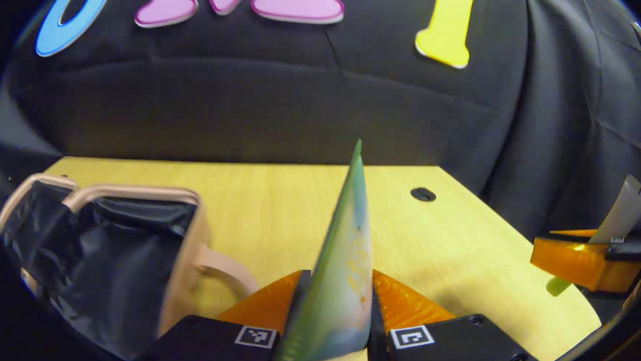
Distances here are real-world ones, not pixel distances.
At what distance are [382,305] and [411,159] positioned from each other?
1.527 ft

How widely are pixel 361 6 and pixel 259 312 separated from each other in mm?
436

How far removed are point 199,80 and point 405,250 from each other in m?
0.44

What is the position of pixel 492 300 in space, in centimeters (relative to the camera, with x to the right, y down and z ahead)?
(22.6, 19.3, 21.4)

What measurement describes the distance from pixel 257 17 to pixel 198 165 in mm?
337

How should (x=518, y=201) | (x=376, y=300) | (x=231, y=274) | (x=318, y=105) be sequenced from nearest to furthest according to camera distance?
(x=376, y=300) → (x=231, y=274) → (x=318, y=105) → (x=518, y=201)

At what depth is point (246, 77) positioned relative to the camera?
336mm

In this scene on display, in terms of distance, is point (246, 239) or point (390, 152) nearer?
point (246, 239)

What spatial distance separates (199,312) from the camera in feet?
0.57

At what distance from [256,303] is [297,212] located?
0.859 feet

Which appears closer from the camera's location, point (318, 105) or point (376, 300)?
point (376, 300)

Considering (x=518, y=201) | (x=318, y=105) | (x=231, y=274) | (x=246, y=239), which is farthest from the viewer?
(x=518, y=201)

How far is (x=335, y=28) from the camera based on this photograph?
0.30 metres

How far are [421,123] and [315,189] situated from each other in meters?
0.26

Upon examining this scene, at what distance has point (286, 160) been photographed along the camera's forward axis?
461 millimetres

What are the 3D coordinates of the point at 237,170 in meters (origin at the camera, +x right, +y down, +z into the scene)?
(-0.164, -0.019, 0.442)

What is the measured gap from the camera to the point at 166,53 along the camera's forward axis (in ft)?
0.89

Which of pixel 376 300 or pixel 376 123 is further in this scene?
pixel 376 123

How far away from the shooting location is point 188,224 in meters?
0.25

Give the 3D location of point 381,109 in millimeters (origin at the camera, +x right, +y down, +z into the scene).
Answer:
(112, -148, 404)

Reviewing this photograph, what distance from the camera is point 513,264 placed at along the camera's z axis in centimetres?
27.9

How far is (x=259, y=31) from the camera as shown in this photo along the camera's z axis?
287mm

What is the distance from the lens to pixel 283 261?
27.0cm
